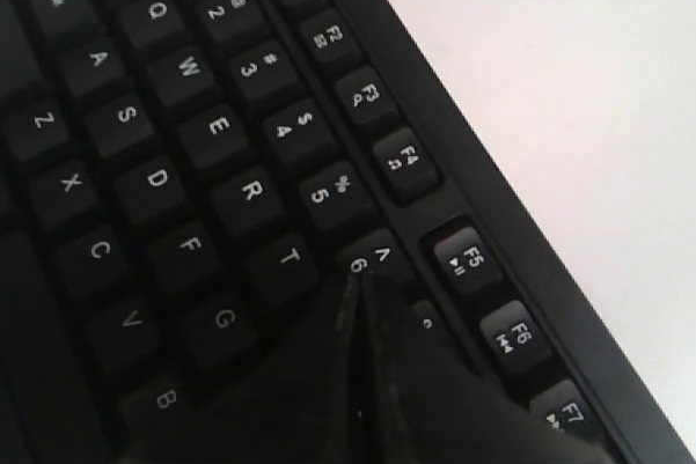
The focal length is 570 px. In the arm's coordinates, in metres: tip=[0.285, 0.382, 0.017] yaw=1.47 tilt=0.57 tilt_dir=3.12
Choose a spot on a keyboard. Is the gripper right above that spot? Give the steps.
Keyboard: pixel (221, 130)
Where the gripper would land: (358, 343)
Error right in the picture ≈ -0.035 m
Error up in the picture ≈ 0.051 m
Picture right, in the arm's axes = (cos(yaw), sin(yaw)) = (cos(1.47), sin(1.47)) = (0.101, 0.995)
Picture up, in the arm's axes = (-sin(yaw), cos(yaw)) = (-0.995, 0.101)
Move = error right · picture right + error up · picture up = -0.035 · (0.101, 0.995) + 0.051 · (-0.995, 0.101) = (-0.054, -0.030) m
New position = tip + move = (0.285, 0.382) + (-0.054, -0.030) = (0.231, 0.352) m
Length of the move = √((-0.054)² + (-0.030)²) = 0.062 m
Lined up (within 0.02 m)? 0.062 ≥ 0.02, so no
